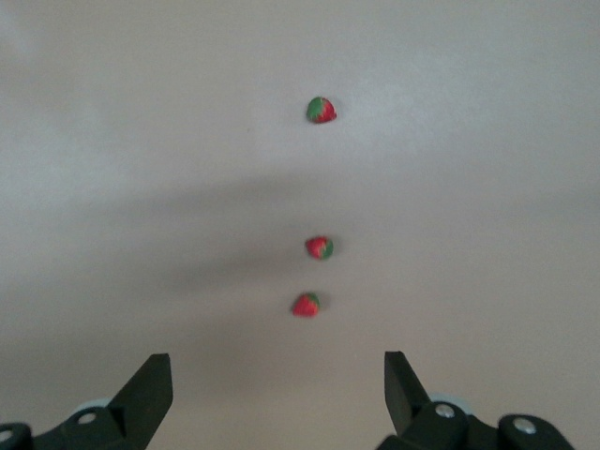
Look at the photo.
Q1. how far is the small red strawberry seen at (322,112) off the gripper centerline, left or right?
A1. 3.8 cm right.

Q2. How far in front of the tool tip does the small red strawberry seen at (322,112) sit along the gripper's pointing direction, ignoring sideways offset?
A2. About 30.1 cm along the axis.

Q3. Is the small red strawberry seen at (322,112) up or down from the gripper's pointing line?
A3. Shift up.

